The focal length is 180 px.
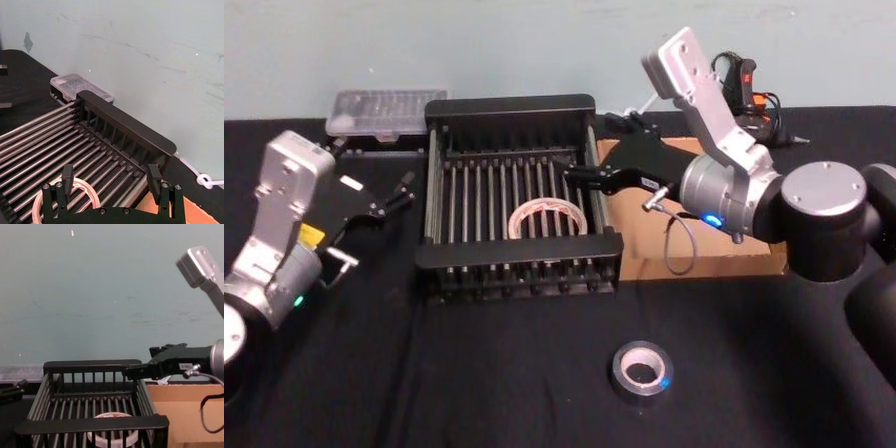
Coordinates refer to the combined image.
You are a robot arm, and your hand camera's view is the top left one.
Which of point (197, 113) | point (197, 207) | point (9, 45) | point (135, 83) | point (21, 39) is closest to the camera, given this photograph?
point (197, 207)

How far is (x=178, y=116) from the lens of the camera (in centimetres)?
36.0

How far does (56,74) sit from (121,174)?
43.0 centimetres

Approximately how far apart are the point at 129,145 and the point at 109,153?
0.046 meters

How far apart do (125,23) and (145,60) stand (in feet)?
0.286

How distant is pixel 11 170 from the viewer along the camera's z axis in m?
0.294

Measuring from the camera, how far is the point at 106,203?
0.941ft

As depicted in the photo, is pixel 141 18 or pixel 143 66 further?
pixel 143 66

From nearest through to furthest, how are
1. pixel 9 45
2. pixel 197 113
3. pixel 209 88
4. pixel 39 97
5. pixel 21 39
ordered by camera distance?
pixel 209 88, pixel 197 113, pixel 39 97, pixel 21 39, pixel 9 45

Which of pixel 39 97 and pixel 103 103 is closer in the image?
pixel 103 103

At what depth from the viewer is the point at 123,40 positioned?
15.18 inches

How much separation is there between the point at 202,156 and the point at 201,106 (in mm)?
101

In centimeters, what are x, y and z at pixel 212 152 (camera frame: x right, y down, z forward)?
(18.1, 7.3, 33.8)

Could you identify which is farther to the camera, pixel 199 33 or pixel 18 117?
pixel 18 117

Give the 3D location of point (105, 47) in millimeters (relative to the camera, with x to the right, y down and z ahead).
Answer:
(-16, -150, 429)

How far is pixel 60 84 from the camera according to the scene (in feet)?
1.530

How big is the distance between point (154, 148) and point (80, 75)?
32.8 cm

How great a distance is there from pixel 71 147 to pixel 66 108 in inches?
3.09

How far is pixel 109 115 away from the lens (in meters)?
0.331

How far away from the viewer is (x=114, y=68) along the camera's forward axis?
0.433 m

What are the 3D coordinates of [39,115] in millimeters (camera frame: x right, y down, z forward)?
(-174, 8, 433)

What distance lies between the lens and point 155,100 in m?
0.383

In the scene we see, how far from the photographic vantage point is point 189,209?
281mm
